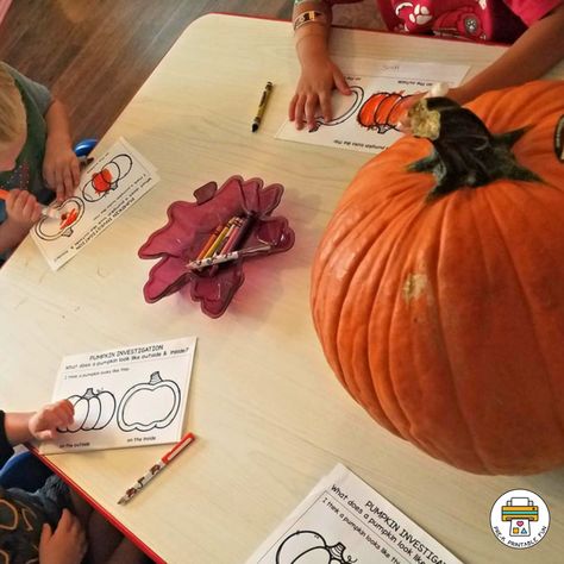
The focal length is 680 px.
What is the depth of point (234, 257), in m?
0.821
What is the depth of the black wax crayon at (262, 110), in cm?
98.3
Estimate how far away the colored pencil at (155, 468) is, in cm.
71.7
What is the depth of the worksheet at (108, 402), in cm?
79.1
